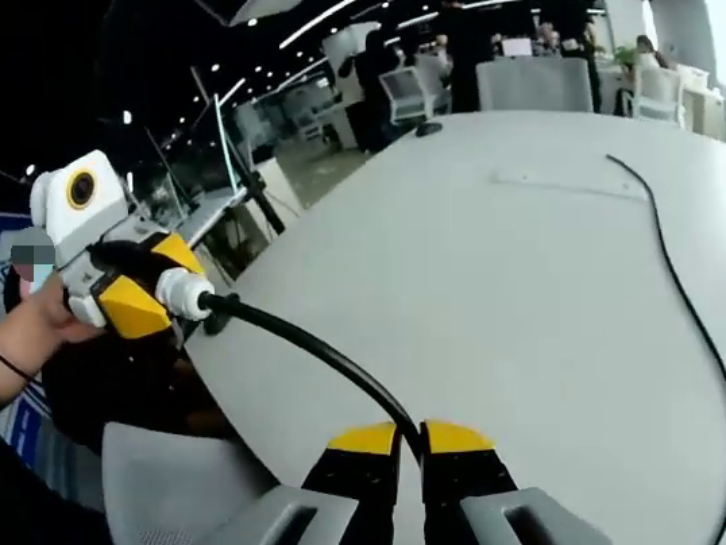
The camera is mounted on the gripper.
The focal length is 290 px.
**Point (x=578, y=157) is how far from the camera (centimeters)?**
44.5cm

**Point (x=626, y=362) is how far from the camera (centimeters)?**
16.6cm

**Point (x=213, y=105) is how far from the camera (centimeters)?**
49.1cm

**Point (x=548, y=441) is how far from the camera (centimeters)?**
16.2cm

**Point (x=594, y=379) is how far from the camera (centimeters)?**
17.5cm

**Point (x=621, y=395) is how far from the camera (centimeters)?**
15.0cm

